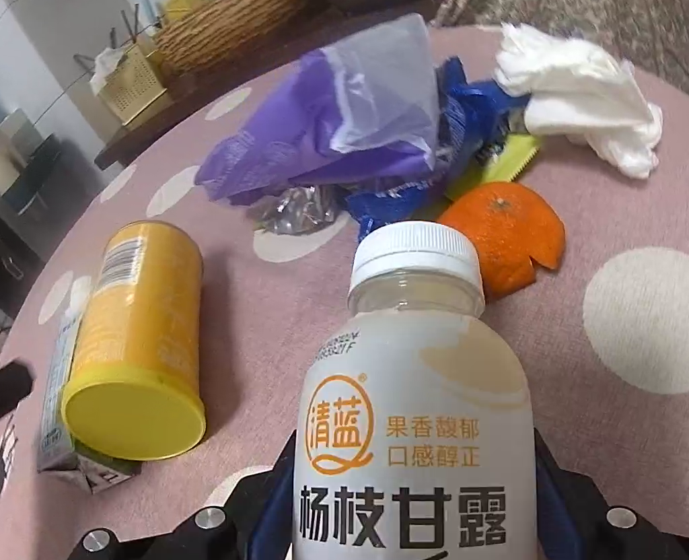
Guess how far the orange peel at pixel <508, 232> is from the lens. Use cm. No need to be exact.

~15 centimetres

Need the closer of the white tissue at pixel <583, 97> and the point at <447, 94> to the camera.

the white tissue at pixel <583, 97>

How much extra depth does the point at <238, 363> have over the point at <97, 303> (cm)? No need to be exact.

~3 centimetres

